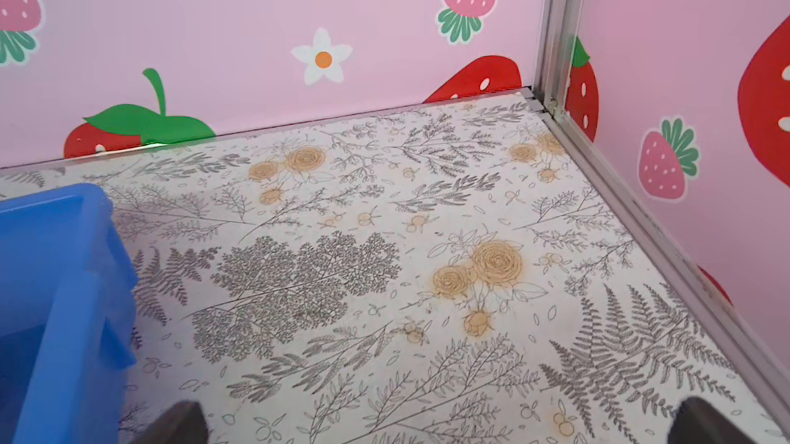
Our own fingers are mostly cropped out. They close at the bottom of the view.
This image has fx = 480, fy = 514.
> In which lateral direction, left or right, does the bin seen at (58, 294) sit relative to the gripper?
left
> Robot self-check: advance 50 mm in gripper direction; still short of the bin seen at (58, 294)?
Yes
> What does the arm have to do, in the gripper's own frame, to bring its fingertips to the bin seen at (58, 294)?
Left by 189 mm / down by 80 mm / forward by 128 mm
